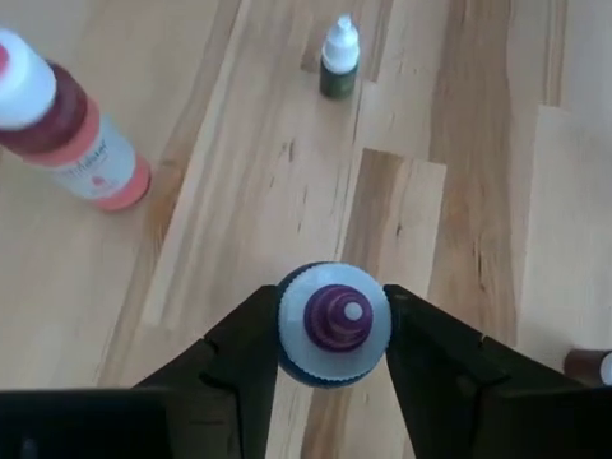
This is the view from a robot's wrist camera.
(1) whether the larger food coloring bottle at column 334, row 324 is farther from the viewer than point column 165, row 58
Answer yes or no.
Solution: no
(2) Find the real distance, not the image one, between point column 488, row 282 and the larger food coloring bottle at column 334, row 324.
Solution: ~13.6 centimetres
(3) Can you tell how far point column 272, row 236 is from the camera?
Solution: 20.4 centimetres.
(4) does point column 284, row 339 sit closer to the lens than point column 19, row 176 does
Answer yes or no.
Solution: yes
